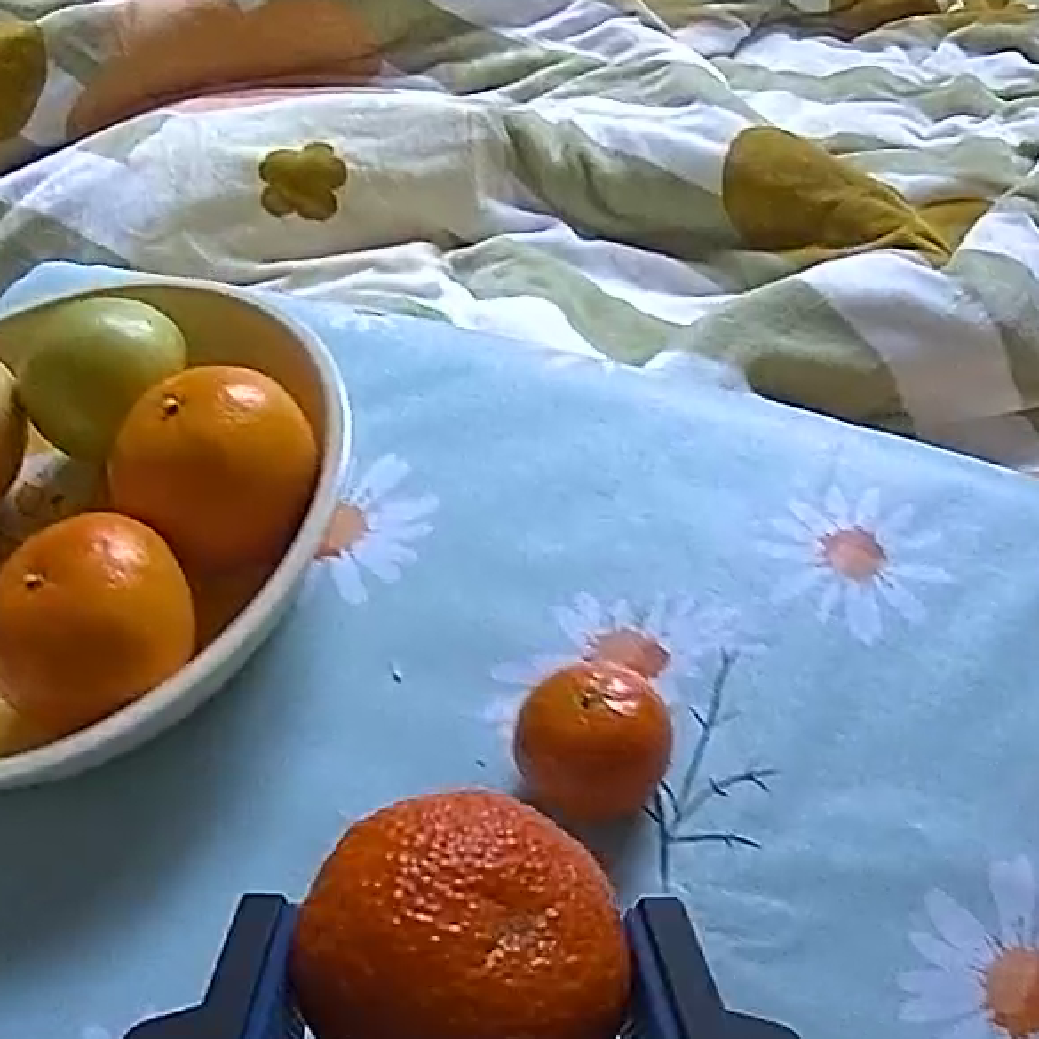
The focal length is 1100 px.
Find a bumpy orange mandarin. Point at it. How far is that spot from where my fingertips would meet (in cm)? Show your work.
Where the fingertips would meet: at (461, 959), depth ~ 12.9 cm
Bumpy orange mandarin: at (460, 956), depth ~ 10.3 cm
Forward = object depth - fingertip depth = 10.3 - 12.9 = -2.6 cm
Right of the fingertips ~ 0.0 cm
Down from the fingertips ~ -0.8 cm
Total distance = sqrt(forward**2 + right**2 + down**2) = sqrt((-2.6)**2 + 0.0**2 + (-0.8)**2) = 2.7 cm
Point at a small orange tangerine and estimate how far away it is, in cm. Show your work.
Pixel: (594, 743)
Edges: (521, 702), (662, 781)
Size in the image = sqrt((662 - 521)**2 + (781 - 702)**2) = 162 px
Actual size ~ 3.7 cm
Depth = focal length * actual size / size in the image = 1100 * 3.7 / 162 = 25.1 cm
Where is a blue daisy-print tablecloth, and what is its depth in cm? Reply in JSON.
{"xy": [807, 654], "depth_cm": 27.9}
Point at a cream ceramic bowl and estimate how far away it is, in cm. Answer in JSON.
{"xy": [256, 618], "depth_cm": 26.3}
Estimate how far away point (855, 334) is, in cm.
50.6
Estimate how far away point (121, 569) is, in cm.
25.8
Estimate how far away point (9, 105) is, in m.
0.79
